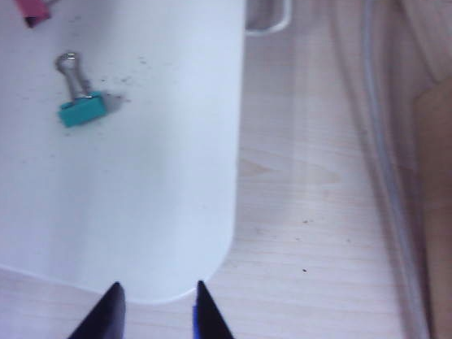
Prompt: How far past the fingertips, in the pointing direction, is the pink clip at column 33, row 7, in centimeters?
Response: Something like 18.5 centimeters.

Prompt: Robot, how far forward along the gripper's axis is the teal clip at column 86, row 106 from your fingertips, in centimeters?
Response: 13.3 centimeters ahead.

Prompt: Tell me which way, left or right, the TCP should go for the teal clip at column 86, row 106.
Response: left

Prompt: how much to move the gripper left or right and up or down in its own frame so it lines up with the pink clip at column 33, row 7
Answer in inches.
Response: To line the gripper up with the pink clip at column 33, row 7 in its own frame, it should move 3.9 inches to the left and 1.2 inches up.

